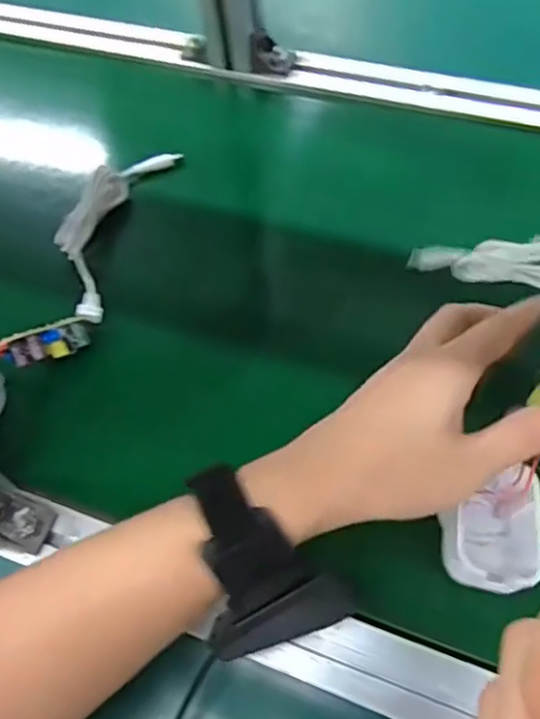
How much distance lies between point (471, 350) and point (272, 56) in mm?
394

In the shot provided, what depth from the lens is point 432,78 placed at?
0.581 metres

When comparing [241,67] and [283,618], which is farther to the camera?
[241,67]

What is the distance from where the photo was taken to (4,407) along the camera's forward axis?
0.423 metres

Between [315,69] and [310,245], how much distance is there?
0.154 meters

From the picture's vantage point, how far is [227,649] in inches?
11.17

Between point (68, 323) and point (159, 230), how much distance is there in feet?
0.487

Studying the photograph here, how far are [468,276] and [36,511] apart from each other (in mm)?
315

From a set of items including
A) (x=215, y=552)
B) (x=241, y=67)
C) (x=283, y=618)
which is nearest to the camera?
(x=215, y=552)

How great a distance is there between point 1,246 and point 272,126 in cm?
31.3

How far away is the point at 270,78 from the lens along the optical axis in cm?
58.9

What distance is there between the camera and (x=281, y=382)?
2.063 ft

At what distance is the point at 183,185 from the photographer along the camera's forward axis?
70.0 cm

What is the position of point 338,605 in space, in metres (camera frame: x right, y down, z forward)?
(0.032, 0.116, 0.290)

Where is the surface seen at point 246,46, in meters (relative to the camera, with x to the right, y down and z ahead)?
(-0.020, -0.264, 0.575)

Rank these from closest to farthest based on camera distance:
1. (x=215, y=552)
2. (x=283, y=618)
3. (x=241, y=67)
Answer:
(x=215, y=552) < (x=283, y=618) < (x=241, y=67)

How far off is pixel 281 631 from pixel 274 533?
6.0cm

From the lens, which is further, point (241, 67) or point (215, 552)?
point (241, 67)

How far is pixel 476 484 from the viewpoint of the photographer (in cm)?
27.1

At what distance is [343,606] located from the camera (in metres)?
0.290

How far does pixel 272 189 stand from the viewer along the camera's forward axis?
0.642 m

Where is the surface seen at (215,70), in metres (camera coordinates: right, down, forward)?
(-0.048, -0.253, 0.593)
